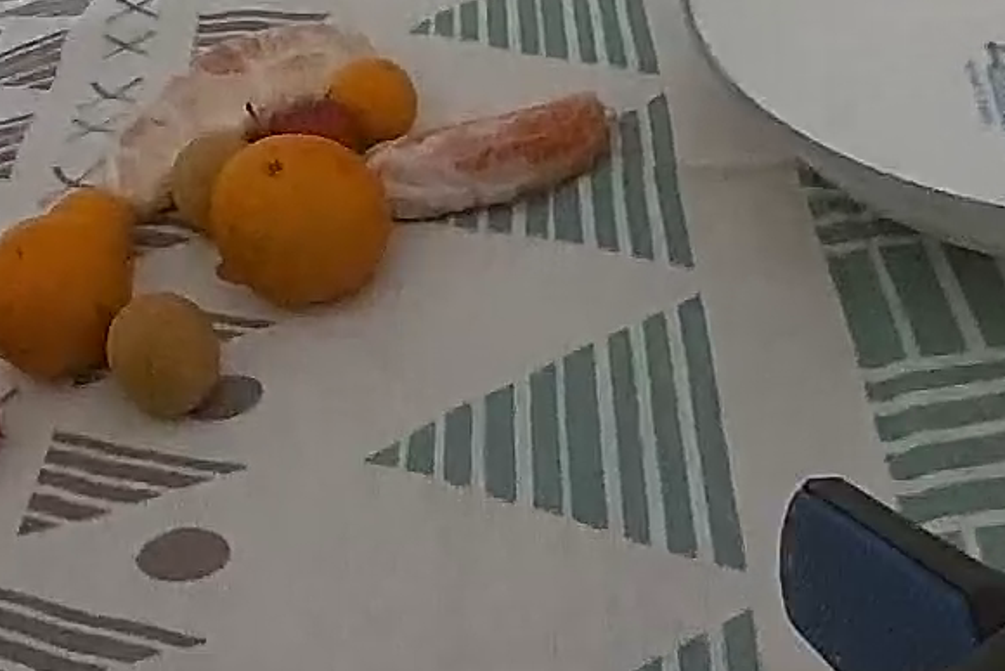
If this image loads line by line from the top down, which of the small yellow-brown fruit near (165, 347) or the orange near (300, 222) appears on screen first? The orange
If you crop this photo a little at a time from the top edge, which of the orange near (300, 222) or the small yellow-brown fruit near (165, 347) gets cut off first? The orange
